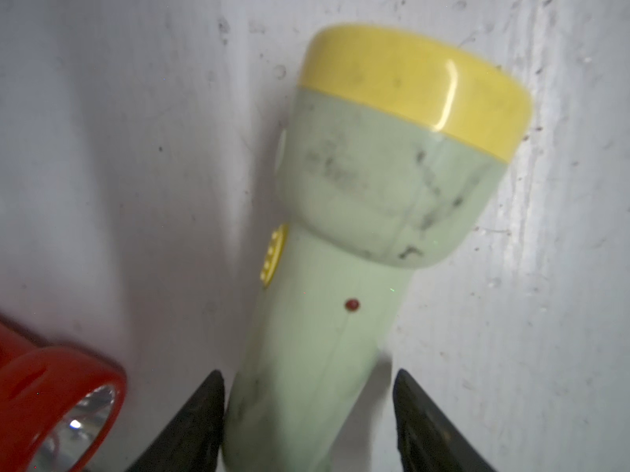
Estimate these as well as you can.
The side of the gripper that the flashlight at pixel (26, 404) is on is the left.
